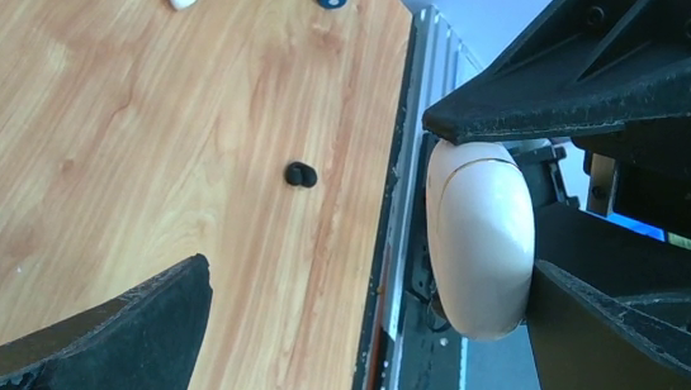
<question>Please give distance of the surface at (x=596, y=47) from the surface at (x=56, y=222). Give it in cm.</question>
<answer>28 cm.</answer>
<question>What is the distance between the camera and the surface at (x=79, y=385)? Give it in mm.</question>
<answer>83 mm.</answer>
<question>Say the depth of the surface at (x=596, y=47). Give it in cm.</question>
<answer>15 cm.</answer>
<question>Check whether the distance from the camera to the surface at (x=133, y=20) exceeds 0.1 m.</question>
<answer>Yes.</answer>
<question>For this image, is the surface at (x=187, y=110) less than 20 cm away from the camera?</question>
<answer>No.</answer>
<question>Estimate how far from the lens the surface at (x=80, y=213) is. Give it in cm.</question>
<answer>31 cm.</answer>
